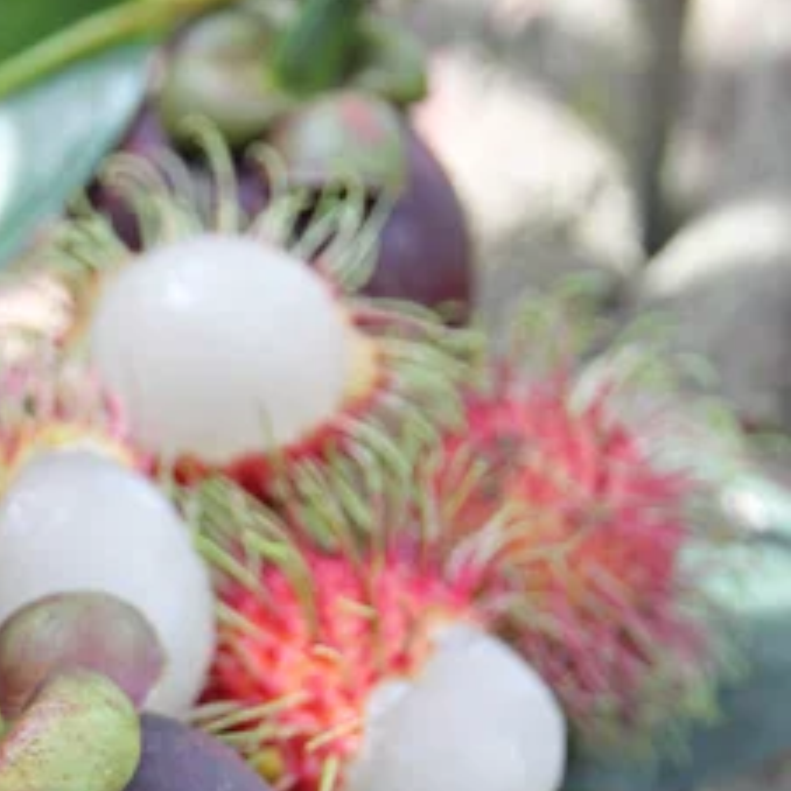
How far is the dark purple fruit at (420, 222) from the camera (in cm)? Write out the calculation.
Opposite edges: (412, 127), (372, 297)
True size ≈ 2.2 cm
Size in the image = √((412 - 372)² + (297 - 127)²) = 175 px
Focal length ≈ 3990 px
Depth = focal length · true size / size in the image = 3990 · 2.2 / 175 = 50.2 cm
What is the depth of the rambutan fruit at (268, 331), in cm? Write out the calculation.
Opposite edges: (72, 338), (461, 338)
True size ≈ 4.5 cm
Size in the image = 461 - 72 = 389 px
Depth = focal length · true size / size in the image = 3990 · 4.5 / 389 = 46.2 cm
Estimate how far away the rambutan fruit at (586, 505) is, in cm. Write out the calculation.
Opposite edges: (581, 324), (584, 742)
True size ≈ 5.0 cm
Size in the image = √((584 - 581)² + (742 - 324)²) = 418 px
Depth = focal length · true size / size in the image = 3990 · 5.0 / 418 = 47.7 cm
